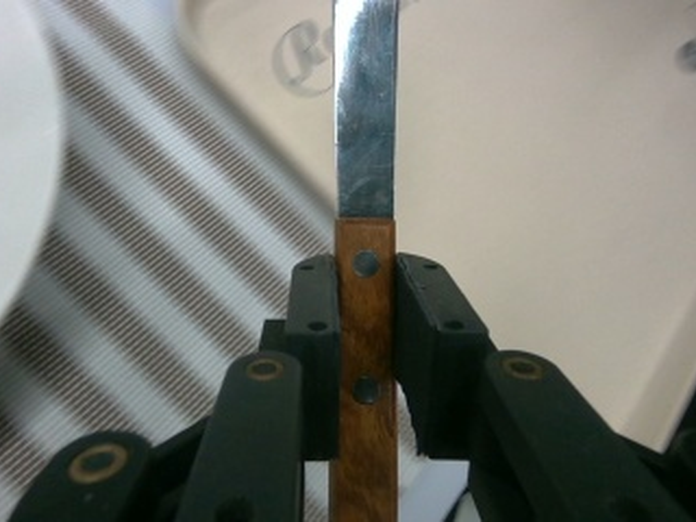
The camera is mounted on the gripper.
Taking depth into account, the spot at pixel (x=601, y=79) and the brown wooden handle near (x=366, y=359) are 25.4 centimeters apart.
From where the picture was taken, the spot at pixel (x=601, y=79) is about 26.9 centimeters away.
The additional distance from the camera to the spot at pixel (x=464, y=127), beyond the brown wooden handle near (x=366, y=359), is 13.0 centimeters.
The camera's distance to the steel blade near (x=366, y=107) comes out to 9.3 centimeters.
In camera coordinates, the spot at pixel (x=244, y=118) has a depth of 18.5 centimeters.
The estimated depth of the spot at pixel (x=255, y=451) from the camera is 5.1 centimeters.
